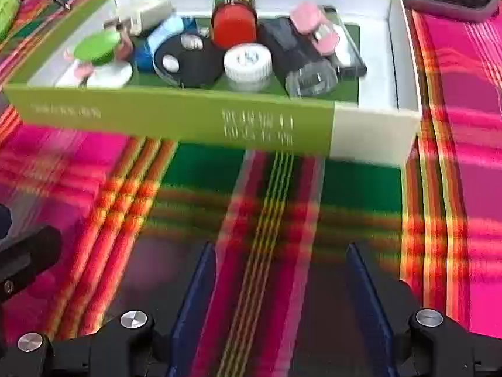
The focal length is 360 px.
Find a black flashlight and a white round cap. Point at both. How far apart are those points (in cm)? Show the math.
Black flashlight: at (301, 55), depth ≈ 18.9 cm
White round cap: at (248, 65), depth ≈ 19.0 cm
Offset across the image ≈ 2.9 cm
Depth offset = 19.0 - 18.9 = 0.1 cm
Total distance = √(offset across the image² + depth offset²) = √(2.9² + 0.1²) = 2.9 cm
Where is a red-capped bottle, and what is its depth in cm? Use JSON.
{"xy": [233, 14], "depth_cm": 20.9}
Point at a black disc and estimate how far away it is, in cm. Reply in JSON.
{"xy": [185, 62], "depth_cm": 19.8}
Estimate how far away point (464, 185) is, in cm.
15.6
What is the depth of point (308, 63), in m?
0.185
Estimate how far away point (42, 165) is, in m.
0.176
